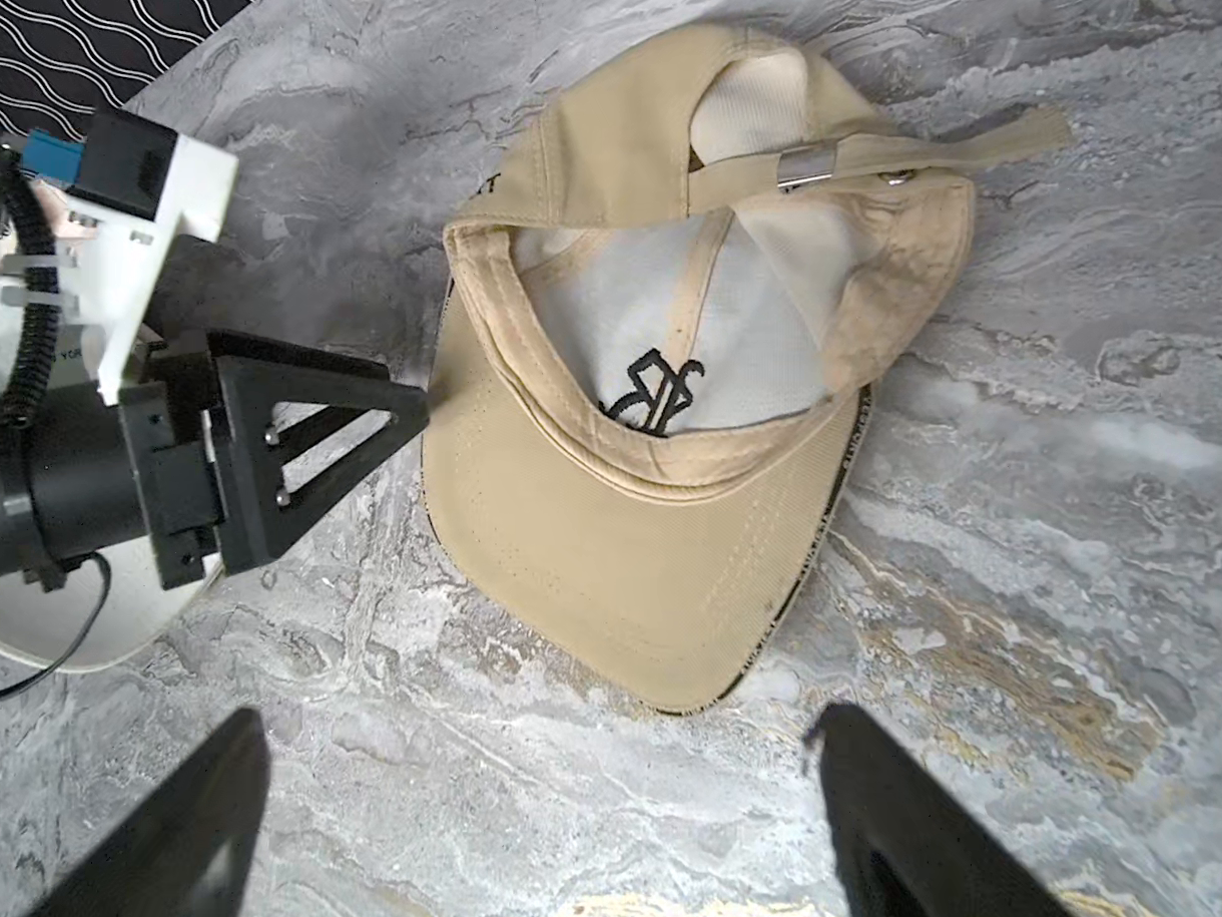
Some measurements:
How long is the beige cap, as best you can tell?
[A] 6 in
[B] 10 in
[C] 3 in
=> B
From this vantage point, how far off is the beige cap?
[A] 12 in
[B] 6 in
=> A
